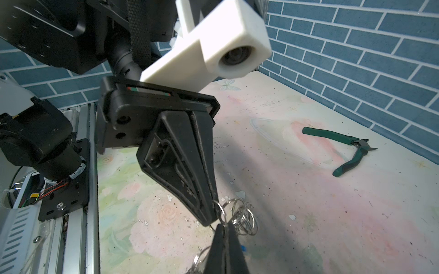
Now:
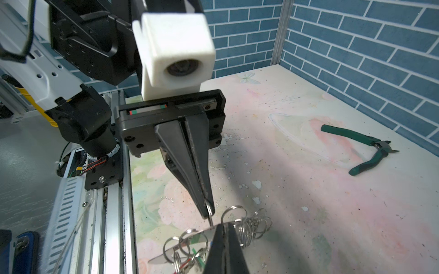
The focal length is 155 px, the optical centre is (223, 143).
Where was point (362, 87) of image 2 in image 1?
[337, 89]
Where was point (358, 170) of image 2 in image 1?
[341, 171]
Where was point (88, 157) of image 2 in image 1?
[46, 181]
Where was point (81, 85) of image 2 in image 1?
[33, 99]
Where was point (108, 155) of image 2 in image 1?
[71, 176]
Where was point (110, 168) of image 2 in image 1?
[72, 192]
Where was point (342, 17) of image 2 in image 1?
[313, 23]
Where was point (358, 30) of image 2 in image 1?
[328, 35]
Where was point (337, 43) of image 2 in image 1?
[310, 48]
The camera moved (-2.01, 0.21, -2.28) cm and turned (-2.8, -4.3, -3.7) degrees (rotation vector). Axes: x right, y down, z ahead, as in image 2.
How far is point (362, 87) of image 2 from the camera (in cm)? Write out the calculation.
Same point in image 1: (337, 89)
Lens distortion: small
Without the rotation = (337, 89) rotated by (2.8, 4.3, 3.7) degrees = (362, 85)
Disparity in y = 85 - 87 = -2 px, too small to triangulate
Depth ≈ 52.3 cm
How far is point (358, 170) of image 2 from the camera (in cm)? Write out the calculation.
Same point in image 1: (341, 171)
Lens distortion: small
Without the rotation = (341, 171) rotated by (2.8, 4.3, 3.7) degrees = (357, 173)
Disparity in y = 173 - 170 = 3 px, too small to triangulate
Depth ≈ 34.6 cm
